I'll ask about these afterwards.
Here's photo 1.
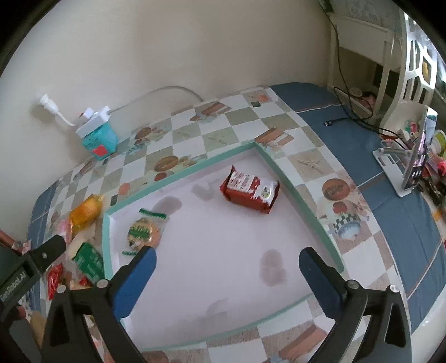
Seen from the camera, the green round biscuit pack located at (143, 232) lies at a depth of 21.9 centimetres.
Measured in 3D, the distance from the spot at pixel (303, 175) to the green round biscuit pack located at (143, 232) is 25.4 centimetres.
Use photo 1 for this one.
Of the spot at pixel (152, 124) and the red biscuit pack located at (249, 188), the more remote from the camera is the spot at pixel (152, 124).
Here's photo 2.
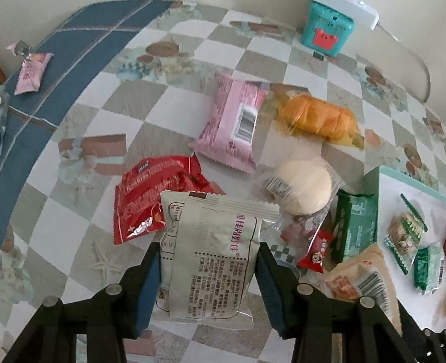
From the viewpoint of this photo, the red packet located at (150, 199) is 15.8 centimetres away.
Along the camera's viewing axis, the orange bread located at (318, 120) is 20.9 centimetres out.
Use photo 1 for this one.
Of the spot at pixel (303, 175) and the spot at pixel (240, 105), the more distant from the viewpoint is the spot at pixel (240, 105).
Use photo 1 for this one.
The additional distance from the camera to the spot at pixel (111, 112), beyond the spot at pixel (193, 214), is 7.6 centimetres.
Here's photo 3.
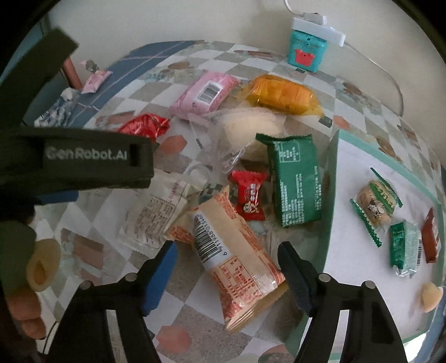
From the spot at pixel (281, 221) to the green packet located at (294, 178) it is 3.5 centimetres.
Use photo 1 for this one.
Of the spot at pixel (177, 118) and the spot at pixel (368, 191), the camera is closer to the spot at pixel (368, 191).
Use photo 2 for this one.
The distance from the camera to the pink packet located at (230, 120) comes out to 19.5 centimetres.
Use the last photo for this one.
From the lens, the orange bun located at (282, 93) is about 17.1 centimetres away.
